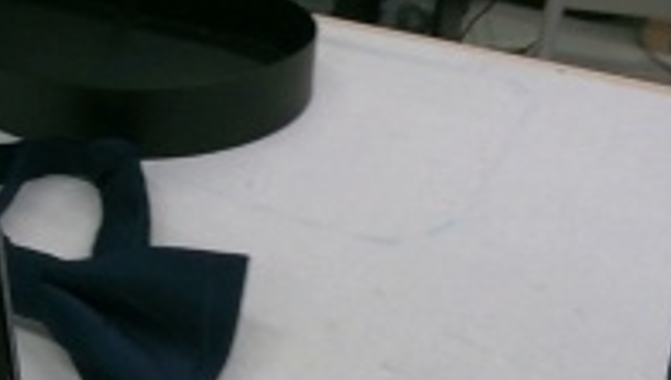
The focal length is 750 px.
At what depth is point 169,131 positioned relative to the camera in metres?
0.286

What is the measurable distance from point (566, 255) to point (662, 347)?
4.7cm

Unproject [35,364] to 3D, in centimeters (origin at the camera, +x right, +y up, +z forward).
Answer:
(-7.9, -4.6, 18.8)

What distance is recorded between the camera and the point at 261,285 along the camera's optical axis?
22.6 centimetres

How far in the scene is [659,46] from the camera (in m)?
2.491

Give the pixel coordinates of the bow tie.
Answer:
[104, 285]

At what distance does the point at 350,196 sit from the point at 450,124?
3.24 inches

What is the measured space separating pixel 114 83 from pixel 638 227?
236mm

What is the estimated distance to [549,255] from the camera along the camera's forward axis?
254 mm

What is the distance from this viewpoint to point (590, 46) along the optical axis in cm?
253.3

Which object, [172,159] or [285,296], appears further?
[172,159]

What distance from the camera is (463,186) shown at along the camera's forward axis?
290mm

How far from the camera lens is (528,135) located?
0.335 m

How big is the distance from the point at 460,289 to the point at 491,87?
17.1cm

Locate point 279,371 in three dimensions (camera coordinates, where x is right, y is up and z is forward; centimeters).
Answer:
(-1.5, -4.8, 19.4)

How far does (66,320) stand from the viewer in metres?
0.182

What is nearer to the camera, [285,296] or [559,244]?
[285,296]
